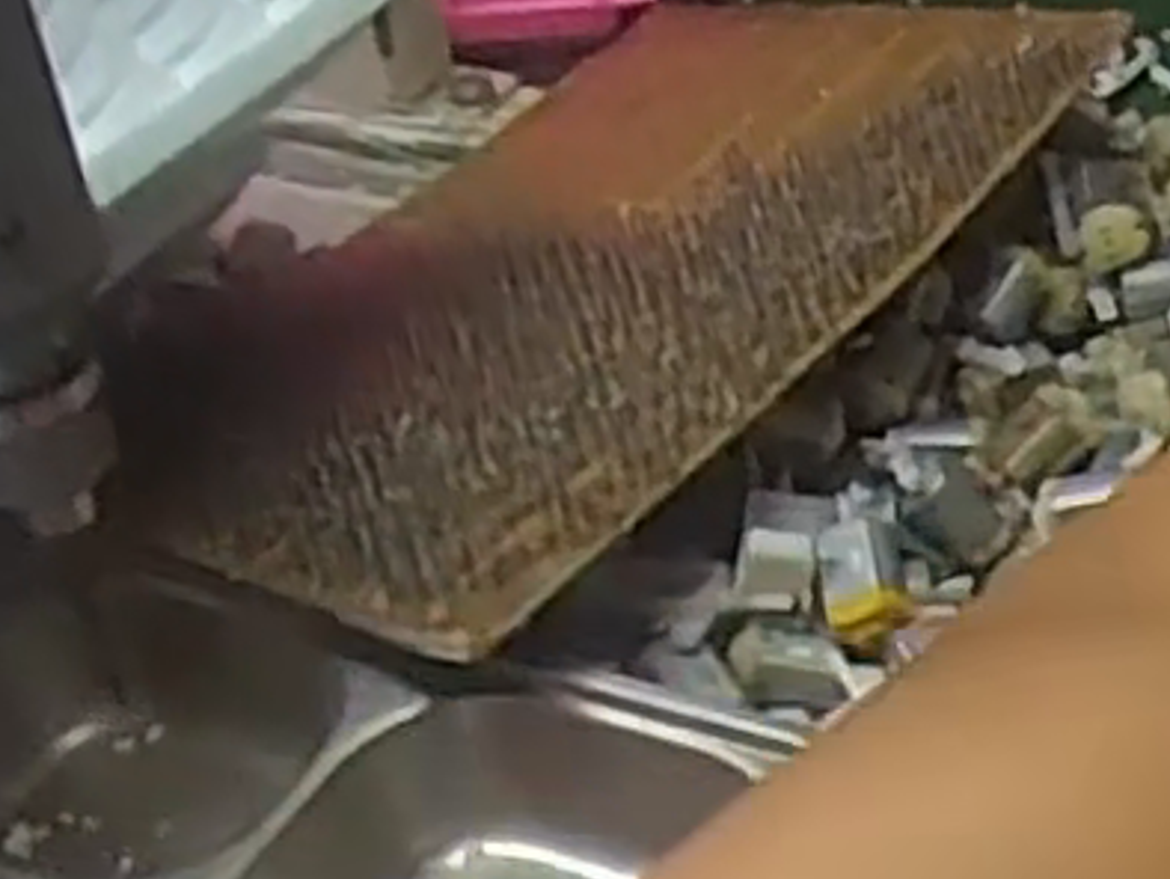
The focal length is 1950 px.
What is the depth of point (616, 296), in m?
0.528
